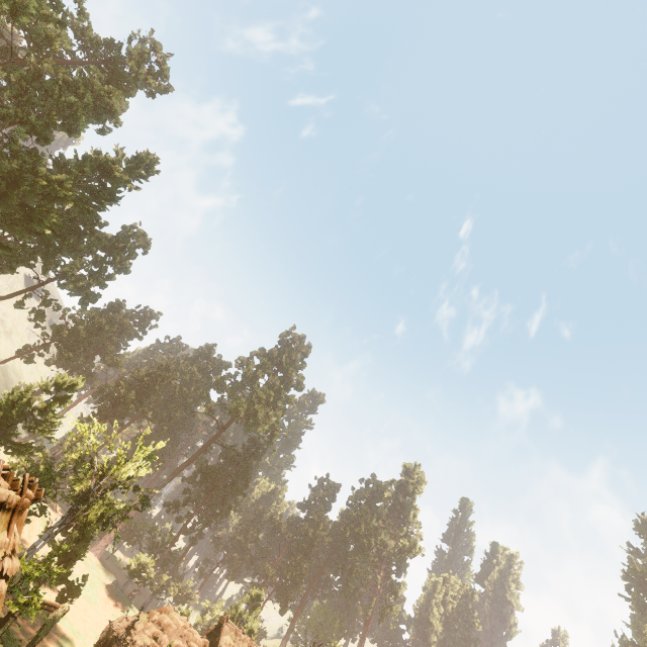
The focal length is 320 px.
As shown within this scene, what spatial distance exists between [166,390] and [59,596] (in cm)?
4372

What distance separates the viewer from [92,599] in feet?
129

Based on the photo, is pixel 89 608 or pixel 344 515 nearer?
pixel 89 608

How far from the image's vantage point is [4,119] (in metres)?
30.1

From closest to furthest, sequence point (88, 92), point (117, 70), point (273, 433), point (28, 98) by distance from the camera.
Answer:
point (28, 98)
point (88, 92)
point (117, 70)
point (273, 433)

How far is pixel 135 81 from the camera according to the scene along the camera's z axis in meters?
44.4

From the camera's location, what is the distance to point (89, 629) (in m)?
32.6

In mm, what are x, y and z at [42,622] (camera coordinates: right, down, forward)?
(-23468, 24991, 27062)

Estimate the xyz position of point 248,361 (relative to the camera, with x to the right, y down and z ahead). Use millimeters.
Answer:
(-15831, 7969, 68000)

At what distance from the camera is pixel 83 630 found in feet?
103

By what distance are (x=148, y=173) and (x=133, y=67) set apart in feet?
40.0

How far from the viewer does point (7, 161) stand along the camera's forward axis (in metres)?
29.0

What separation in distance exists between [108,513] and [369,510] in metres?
61.4

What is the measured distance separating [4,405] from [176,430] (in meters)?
42.4

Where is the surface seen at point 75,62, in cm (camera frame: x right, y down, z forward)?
(-2982, -3140, 3888)

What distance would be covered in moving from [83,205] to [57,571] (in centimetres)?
3734

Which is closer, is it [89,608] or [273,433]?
[89,608]

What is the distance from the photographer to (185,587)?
5791cm

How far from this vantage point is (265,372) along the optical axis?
226 ft

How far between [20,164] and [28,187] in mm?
2156

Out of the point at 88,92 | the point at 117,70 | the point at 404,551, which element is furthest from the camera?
the point at 404,551

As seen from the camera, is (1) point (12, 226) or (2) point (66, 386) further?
(1) point (12, 226)

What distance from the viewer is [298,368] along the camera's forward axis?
74938 mm
